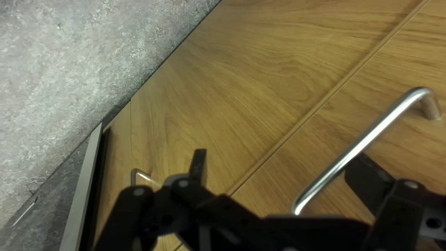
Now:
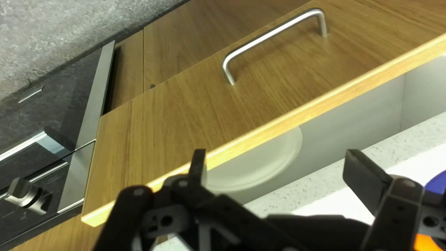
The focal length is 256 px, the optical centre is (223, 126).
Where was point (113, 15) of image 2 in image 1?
[99, 96]
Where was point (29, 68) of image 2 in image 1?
[28, 179]
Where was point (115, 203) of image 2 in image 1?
on the gripper
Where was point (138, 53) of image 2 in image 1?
[126, 129]
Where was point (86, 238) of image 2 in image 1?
out of view
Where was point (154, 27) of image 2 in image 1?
[140, 94]
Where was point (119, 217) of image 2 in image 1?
on the gripper
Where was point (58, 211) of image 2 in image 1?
out of view
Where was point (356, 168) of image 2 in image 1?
on the gripper
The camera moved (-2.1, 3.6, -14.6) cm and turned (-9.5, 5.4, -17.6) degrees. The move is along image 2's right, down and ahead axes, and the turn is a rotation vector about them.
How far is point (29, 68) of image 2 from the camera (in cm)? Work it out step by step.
In image 1: (28, 179)
Lens distortion: small
With the camera's turn undone = (28, 179) rotated by (9.5, -5.4, 17.6) degrees = (-14, 69)
Shift in x = -14 - 29 = -43 px
Pixels from centre = -14 - 223 = -237 px
Depth = (focal length × move right - pixels from centre × move ahead) / shift = (256 × (-2.1) - (-237) × (-14.6)) / (-43) = (-537.6 - 3460.2) / (-43) = -3997.8 / (-43) = 93.0 cm
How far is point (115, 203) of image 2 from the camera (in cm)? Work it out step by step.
In image 1: it moves with the camera, so can't triangulate
Depth ≈ 10.2 cm
